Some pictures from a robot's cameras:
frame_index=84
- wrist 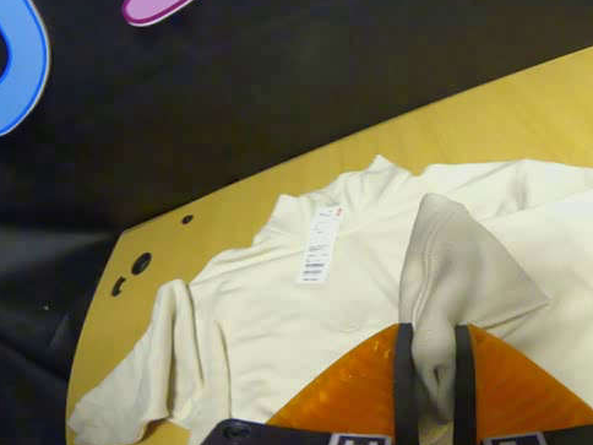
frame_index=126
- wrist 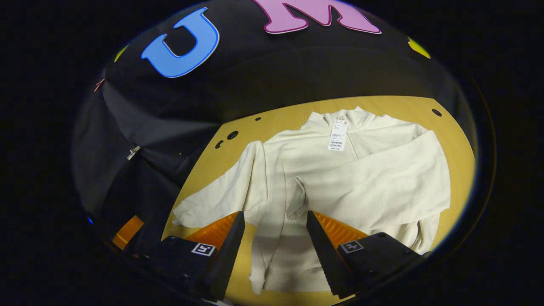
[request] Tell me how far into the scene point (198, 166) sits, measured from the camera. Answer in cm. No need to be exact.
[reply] 46 cm.
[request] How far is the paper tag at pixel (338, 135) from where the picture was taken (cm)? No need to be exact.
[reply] 31 cm.
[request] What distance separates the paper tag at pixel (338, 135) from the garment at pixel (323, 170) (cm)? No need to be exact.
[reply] 12 cm.
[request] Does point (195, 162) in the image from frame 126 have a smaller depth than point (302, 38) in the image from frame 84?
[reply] No.
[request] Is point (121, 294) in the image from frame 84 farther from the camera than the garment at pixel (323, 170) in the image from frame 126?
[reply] Yes.
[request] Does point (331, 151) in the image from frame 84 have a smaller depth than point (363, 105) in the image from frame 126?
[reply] No.
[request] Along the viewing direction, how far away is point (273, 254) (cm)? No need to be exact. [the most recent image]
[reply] 16 cm.
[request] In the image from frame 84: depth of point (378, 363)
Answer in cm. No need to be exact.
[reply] 12 cm.
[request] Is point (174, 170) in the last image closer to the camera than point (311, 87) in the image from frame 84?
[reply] No.
